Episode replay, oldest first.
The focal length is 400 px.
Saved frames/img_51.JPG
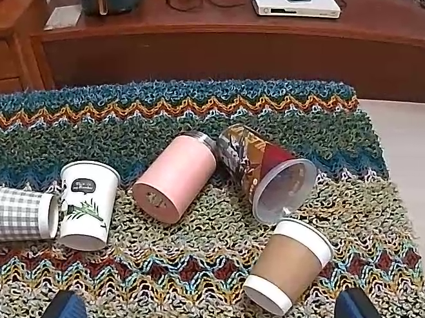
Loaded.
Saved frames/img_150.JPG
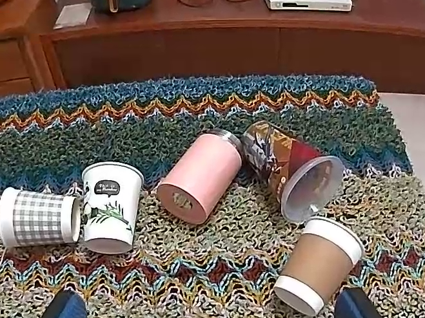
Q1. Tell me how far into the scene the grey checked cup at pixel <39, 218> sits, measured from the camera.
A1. 16.0 inches or so.

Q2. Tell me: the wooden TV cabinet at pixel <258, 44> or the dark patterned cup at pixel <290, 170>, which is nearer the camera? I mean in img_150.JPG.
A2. The dark patterned cup is closer.

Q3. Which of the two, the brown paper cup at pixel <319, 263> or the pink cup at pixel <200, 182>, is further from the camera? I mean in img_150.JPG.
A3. The pink cup.

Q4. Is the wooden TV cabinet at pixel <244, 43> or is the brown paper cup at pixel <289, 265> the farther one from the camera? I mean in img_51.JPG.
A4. Looks like the wooden TV cabinet.

